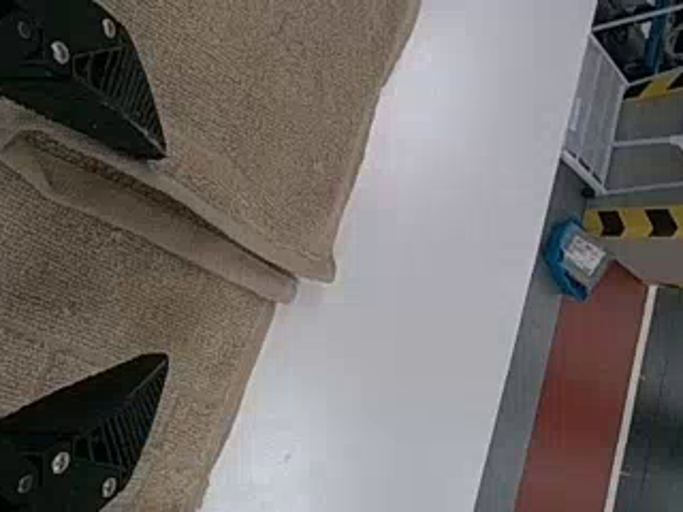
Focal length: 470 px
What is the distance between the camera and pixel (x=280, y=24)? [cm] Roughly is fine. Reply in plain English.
From where the picture was taken, pixel (x=280, y=24) is about 23 centimetres away.
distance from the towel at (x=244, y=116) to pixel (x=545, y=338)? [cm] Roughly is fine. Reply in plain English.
Measured in 3D, the distance from the towel at (x=244, y=116) to pixel (x=545, y=338) is 199 centimetres.
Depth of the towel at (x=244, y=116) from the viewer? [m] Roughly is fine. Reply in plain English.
Measured from the camera, the towel at (x=244, y=116) is 0.22 metres away.
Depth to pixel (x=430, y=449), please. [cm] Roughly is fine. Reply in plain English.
Along the camera's viewing axis, pixel (x=430, y=449) is 34 centimetres out.
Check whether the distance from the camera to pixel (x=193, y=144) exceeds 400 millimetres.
No.
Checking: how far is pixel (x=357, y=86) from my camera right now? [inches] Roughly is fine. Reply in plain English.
The depth of pixel (x=357, y=86) is 10 inches.
